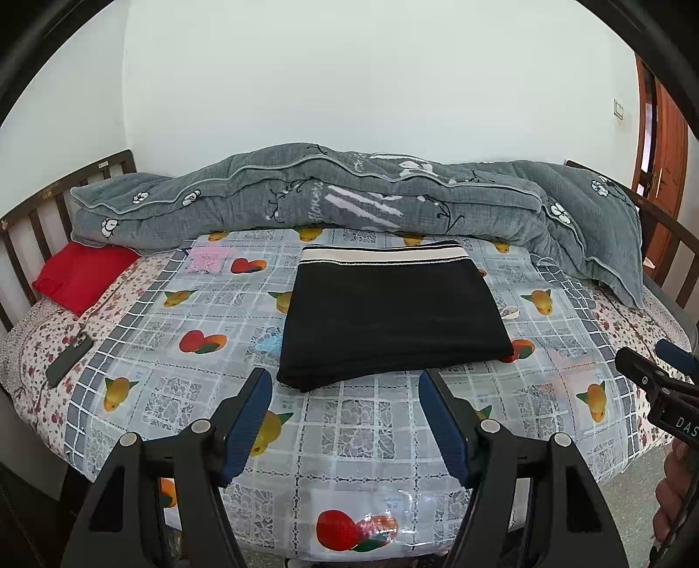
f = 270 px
| distance from camera to the rolled grey quilt @ (349, 196) | 57.4 cm |
| distance from camera to the spot at (369, 513) | 20.4 cm |
| distance from camera to the fruit-print plastic sheet @ (341, 437) | 26.8 cm |
| distance from camera to the black pants @ (388, 315) | 38.6 cm |
| distance from camera to the spot at (159, 247) | 61.8 cm |
| distance from camera to the spot at (264, 477) | 22.8 cm |
| nearest to cam (the spot at (269, 499)|the spot at (448, 336)) | The spot at (269, 499) |
